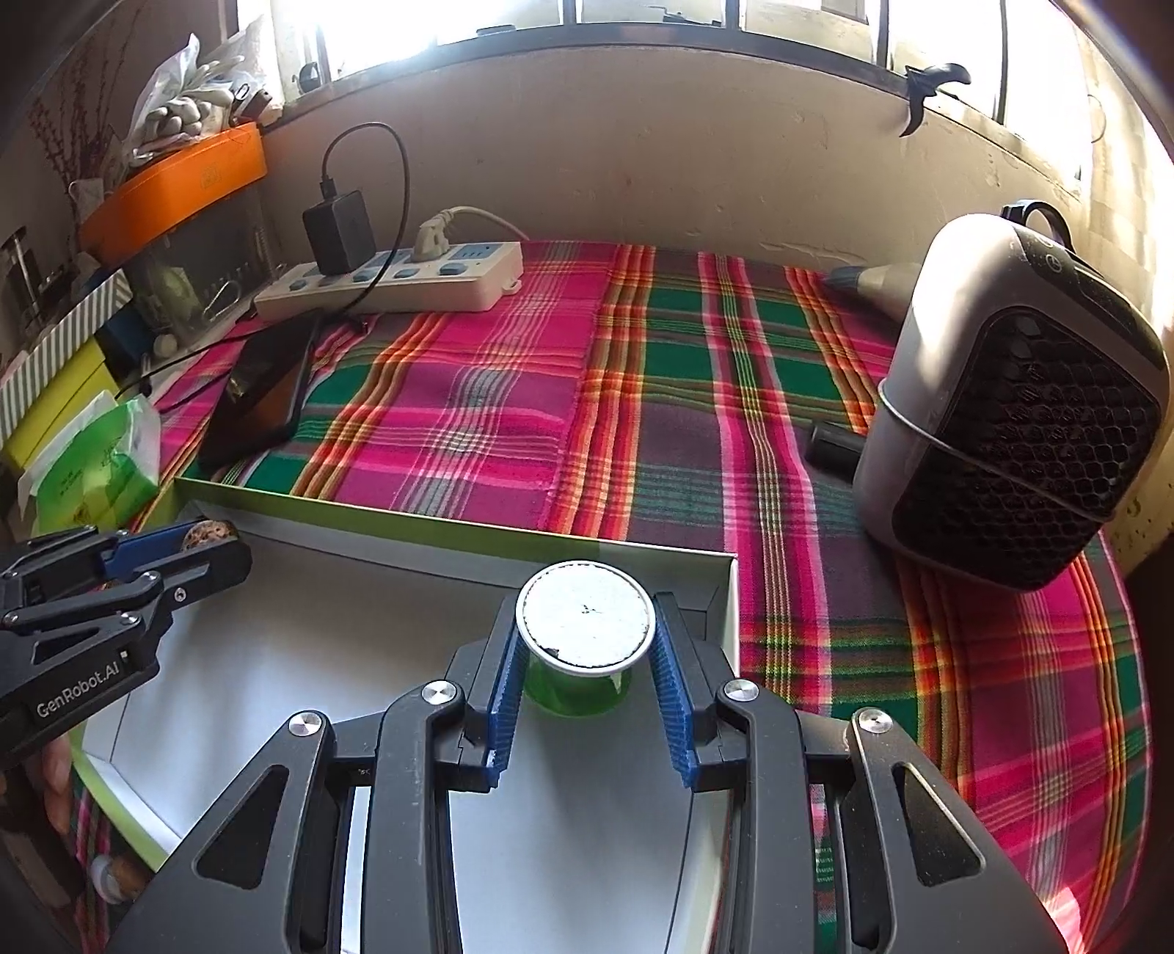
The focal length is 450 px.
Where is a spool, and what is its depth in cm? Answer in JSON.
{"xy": [585, 617], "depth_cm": 10.4}
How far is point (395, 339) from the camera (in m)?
0.26
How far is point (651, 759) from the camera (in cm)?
11.1
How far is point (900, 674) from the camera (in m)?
0.12
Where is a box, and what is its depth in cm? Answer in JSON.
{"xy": [588, 849], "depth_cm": 9.5}
